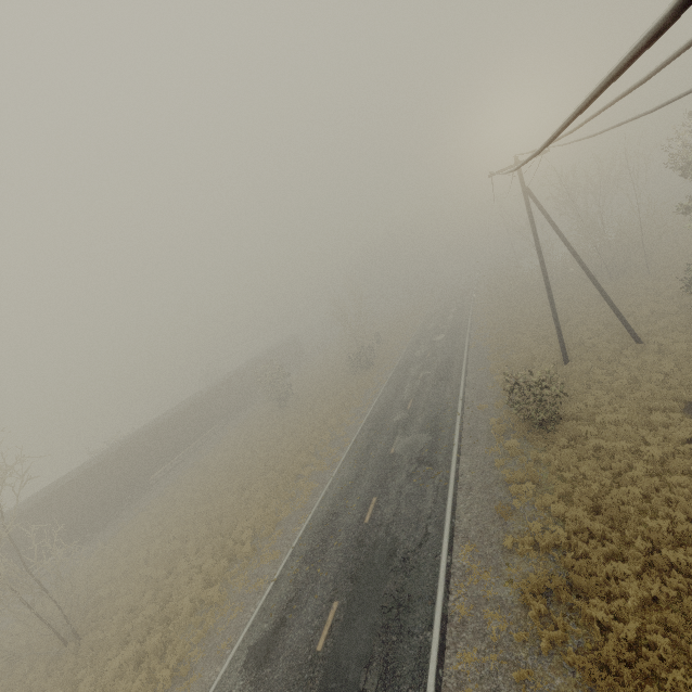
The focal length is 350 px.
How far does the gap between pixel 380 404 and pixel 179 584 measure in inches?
655

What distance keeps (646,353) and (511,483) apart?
11.5m

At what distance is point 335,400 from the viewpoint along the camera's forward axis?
106ft

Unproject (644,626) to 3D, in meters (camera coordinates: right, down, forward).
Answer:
(7.14, 6.70, 8.28)

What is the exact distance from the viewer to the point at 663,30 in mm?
1627

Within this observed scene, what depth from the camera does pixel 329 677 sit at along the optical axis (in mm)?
9816

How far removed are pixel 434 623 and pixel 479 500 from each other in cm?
510

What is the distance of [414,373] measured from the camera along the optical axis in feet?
99.4

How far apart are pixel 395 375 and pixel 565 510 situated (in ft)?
68.8

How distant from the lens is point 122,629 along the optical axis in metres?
15.6

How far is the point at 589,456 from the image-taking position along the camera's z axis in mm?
13623

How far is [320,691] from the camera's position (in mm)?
9566

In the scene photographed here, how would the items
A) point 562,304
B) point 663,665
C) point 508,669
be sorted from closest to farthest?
point 663,665
point 508,669
point 562,304

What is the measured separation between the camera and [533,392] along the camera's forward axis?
15.9 m

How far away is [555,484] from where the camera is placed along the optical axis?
42.0ft

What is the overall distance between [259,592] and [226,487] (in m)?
12.5

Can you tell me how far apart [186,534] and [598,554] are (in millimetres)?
21464

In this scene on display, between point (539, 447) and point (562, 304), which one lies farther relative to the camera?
point (562, 304)

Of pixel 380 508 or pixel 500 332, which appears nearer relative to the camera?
pixel 380 508

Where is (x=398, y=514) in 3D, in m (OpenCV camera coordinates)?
(2.25, 7.19, 14.77)

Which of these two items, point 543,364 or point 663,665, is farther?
point 543,364

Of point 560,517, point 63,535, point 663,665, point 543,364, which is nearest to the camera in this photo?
point 663,665
